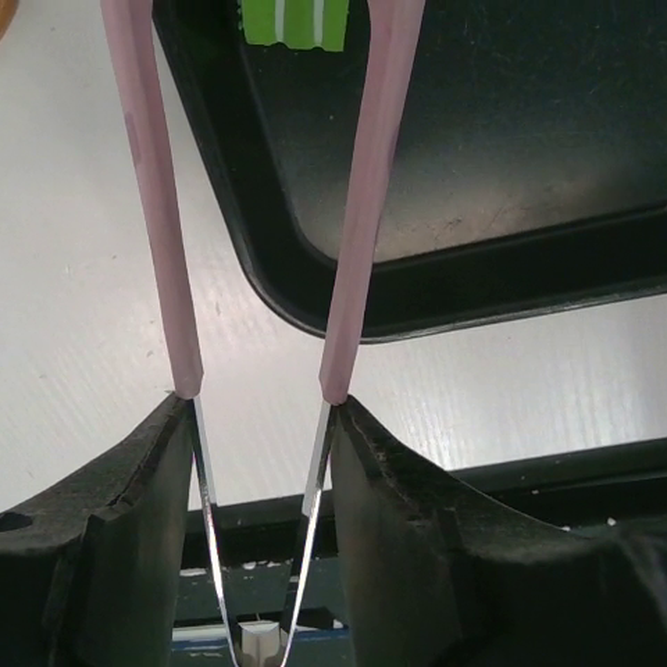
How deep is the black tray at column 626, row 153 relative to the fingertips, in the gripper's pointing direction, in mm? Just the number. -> 71
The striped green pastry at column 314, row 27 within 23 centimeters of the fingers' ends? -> yes
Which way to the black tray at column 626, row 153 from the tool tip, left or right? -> right
